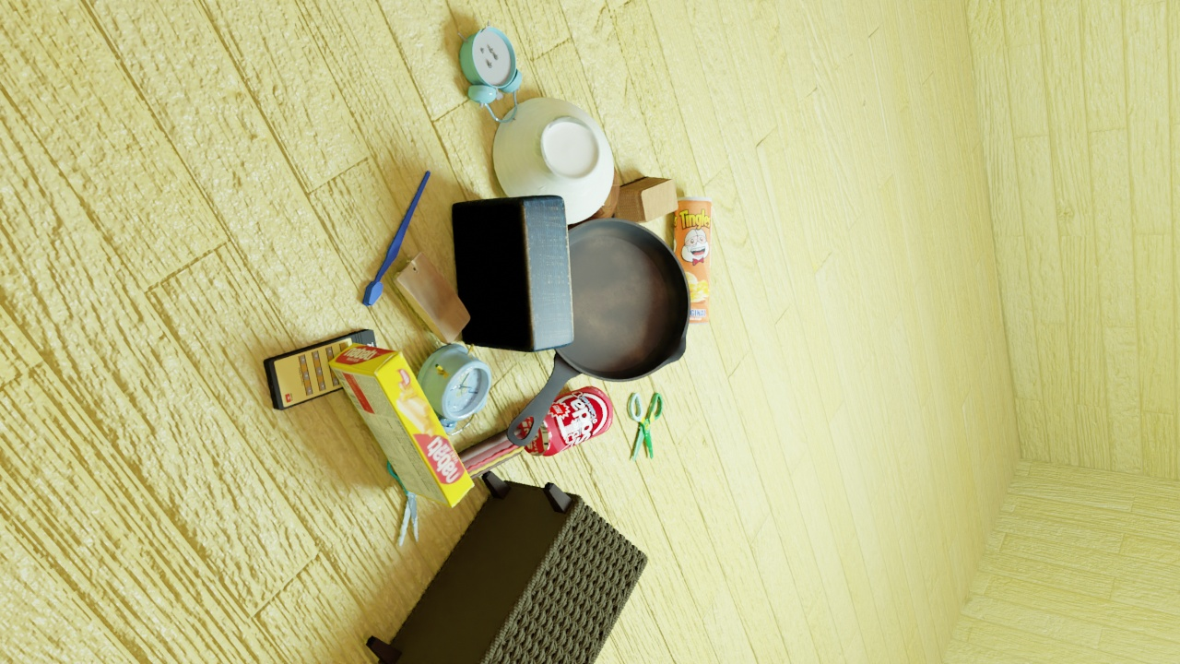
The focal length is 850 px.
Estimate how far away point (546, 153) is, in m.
1.095
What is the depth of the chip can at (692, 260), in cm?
143.1
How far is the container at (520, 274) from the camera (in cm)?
105.4
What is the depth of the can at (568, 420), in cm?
120.5
